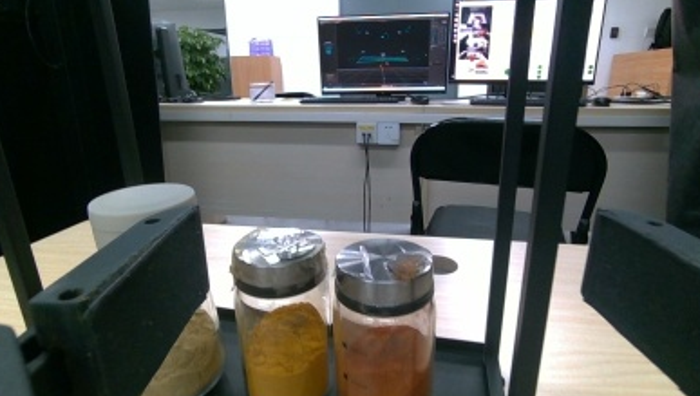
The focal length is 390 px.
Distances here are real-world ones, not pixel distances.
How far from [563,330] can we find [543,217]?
0.263m

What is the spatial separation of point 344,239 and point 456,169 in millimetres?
546

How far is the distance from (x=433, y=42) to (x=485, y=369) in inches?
70.42

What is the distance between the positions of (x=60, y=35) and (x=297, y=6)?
119.56 inches

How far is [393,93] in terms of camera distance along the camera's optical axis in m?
1.926

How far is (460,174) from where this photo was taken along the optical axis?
40.38 inches

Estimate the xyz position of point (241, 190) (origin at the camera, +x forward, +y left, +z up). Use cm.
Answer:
(185.2, 50.6, 3.4)

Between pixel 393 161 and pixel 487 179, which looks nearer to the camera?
pixel 487 179

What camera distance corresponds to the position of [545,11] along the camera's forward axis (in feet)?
5.271

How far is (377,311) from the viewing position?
18.6 centimetres

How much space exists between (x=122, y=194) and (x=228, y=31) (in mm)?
4510

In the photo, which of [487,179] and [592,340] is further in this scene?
[487,179]

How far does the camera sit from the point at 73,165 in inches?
56.76

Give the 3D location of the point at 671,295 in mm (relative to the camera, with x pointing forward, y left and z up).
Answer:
(71, -59, -18)

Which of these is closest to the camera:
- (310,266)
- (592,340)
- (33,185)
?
(310,266)

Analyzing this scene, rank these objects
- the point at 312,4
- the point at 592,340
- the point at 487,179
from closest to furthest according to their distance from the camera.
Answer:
the point at 592,340
the point at 487,179
the point at 312,4

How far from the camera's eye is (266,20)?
4088 millimetres

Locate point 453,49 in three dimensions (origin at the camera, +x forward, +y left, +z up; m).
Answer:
(1.739, -0.458, 0.659)

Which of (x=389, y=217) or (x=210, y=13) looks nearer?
(x=389, y=217)

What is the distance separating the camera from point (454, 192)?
1.589 metres

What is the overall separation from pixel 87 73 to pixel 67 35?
127 millimetres

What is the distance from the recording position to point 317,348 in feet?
0.774

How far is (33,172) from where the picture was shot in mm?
1353
